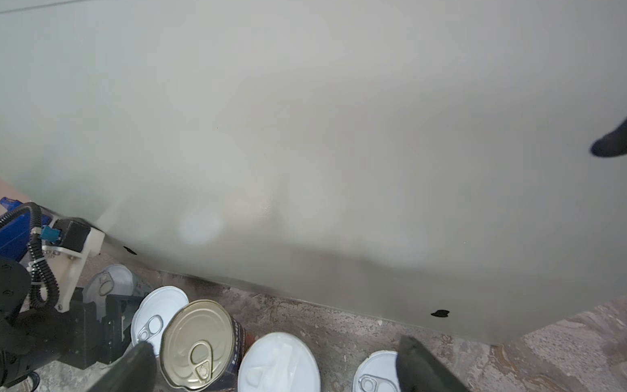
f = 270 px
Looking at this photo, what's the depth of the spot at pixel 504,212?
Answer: 6.2 inches.
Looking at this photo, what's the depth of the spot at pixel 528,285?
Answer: 8.3 inches.
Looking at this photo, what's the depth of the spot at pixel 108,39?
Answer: 4.4 inches.
